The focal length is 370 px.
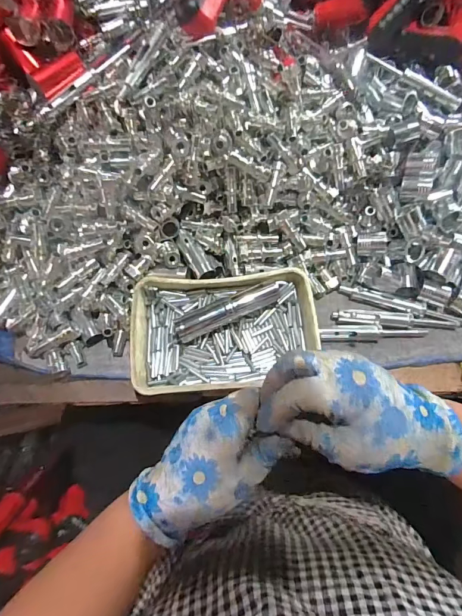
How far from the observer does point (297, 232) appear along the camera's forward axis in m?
0.445

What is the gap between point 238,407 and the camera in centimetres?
29.0

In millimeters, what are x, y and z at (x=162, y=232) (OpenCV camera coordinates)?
(-80, -89, 431)

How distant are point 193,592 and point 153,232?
0.338 meters

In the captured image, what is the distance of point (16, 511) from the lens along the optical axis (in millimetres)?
593

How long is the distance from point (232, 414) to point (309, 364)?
72 mm

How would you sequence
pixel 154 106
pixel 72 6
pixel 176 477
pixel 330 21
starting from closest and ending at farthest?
pixel 176 477 → pixel 154 106 → pixel 72 6 → pixel 330 21

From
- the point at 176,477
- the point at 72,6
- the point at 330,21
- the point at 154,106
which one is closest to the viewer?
the point at 176,477

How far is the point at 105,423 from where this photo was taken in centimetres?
60.8

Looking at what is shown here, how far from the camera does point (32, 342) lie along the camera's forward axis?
42.3cm

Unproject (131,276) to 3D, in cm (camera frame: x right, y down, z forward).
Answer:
(-11.4, -3.6, 42.3)

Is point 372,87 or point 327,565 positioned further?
point 372,87

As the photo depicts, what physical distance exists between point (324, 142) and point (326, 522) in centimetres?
42.5

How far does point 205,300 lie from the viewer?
1.472 feet

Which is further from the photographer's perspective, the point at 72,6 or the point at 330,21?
the point at 330,21

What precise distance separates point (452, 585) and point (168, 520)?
21.2 cm

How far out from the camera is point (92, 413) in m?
0.588

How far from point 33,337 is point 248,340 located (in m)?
0.246

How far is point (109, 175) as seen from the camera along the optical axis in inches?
16.17

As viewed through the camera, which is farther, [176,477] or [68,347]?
[68,347]

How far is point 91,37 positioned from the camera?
472mm

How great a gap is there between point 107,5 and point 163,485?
577 mm

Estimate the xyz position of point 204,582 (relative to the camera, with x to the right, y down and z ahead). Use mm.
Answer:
(-20, 209, 282)
